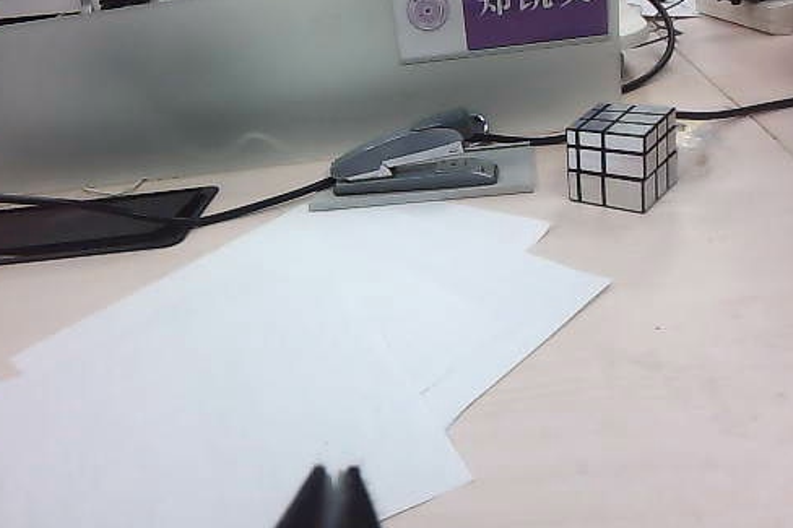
Prompt: How wide is the silver cube at [621, 153], so I know how far to open the claw (inches)?
Response: 3.1

Prompt: checking depth order, the paper sheets at [249, 389] or the silver cube at [621, 153] nearer the camera?
Response: paper sheets

Prompt: How far is the paper sheets at [249, 389] to the silver cube at [621, 153] (inches)?
Response: 11.3

